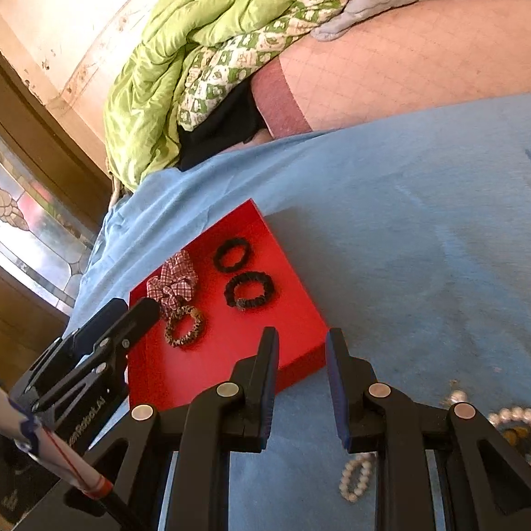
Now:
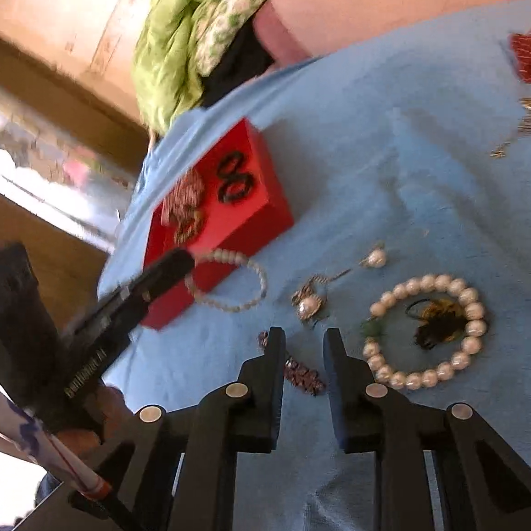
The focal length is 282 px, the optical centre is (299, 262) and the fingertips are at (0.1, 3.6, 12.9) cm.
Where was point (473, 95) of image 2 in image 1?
[518, 215]
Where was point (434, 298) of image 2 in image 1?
[512, 427]
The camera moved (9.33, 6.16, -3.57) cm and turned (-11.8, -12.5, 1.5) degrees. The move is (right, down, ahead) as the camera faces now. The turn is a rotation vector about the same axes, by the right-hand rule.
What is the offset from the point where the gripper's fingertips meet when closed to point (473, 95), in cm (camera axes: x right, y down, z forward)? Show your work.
In image 1: (518, 215)
Lens distortion: too large to triangulate
Depth by eye ≈ 17.9 cm
Right of the camera ≈ 15.2 cm
Down from the camera ≈ -14.6 cm
From the fingertips = (right, down, depth) - fingertips = (15.2, -14.6, 17.9) - (0.1, 3.6, 12.9) = (15.1, -18.2, 5.0) cm
If I closed now, would that point be between the fingertips? no
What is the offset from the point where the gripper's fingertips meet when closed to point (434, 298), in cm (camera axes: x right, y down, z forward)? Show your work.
In image 1: (512, 427)
Lens distortion: too large to triangulate
Depth by eye ≈ 14.5 cm
Right of the camera ≈ 7.6 cm
Down from the camera ≈ 2.0 cm
From the fingertips = (right, down, depth) - fingertips = (7.6, 2.0, 14.5) - (0.1, 3.6, 12.9) = (7.5, -1.6, 1.6) cm
If I closed now, would that point be between the fingertips? no
